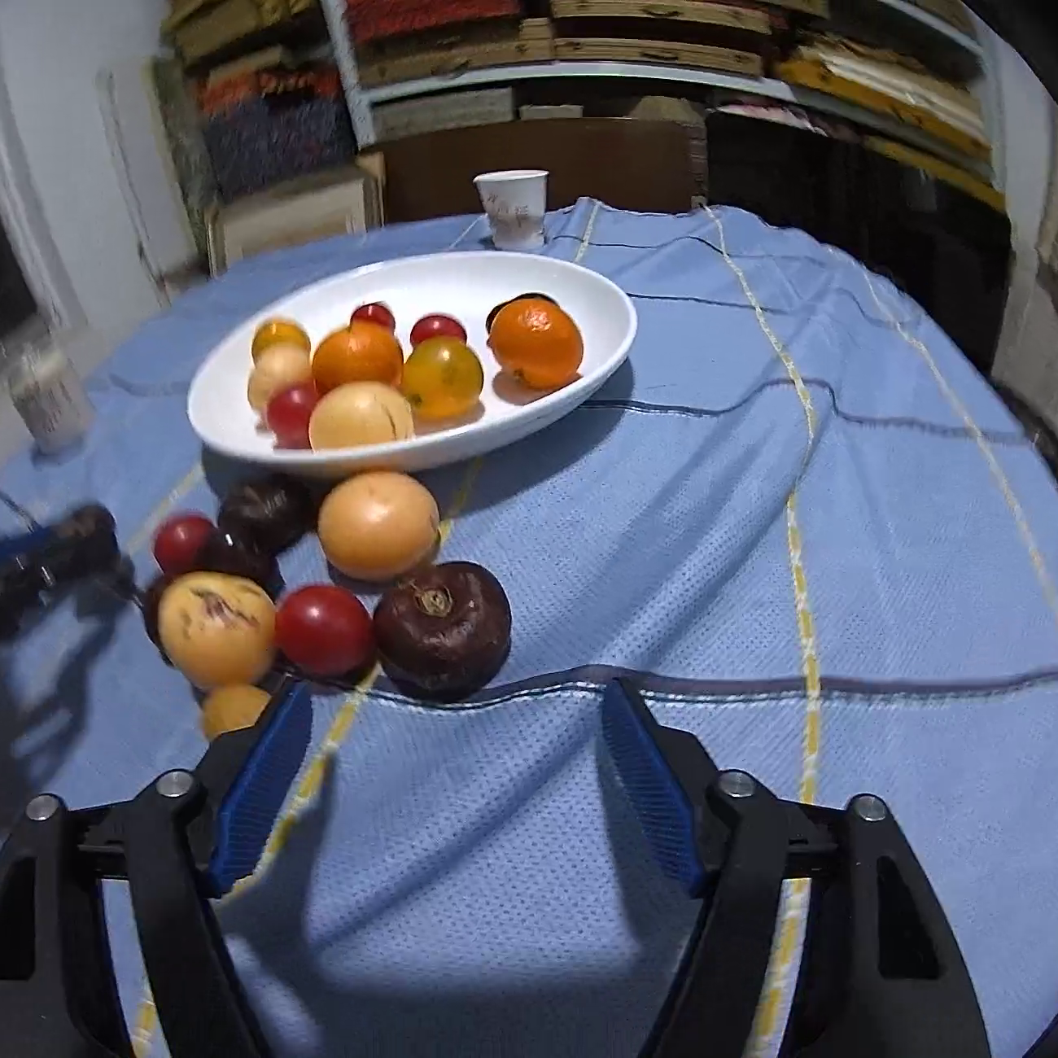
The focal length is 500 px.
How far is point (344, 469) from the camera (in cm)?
18.4
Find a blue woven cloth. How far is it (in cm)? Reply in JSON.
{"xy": [466, 890], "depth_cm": 10.8}
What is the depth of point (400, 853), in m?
0.117
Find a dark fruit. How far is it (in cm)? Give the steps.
Position in the image: (444, 622)
Endpoints: (377, 646), (510, 618)
Size in the image = √((510 − 377)² + (646 − 618)²) = 136 px
True size ≈ 4.1 cm
Distance from the camera = focal length × true size ÷ size in the image = 500 × 4.1 ÷ 136 = 15.1 cm
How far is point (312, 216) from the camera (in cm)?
117.0
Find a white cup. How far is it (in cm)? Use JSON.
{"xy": [512, 196], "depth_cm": 39.6}
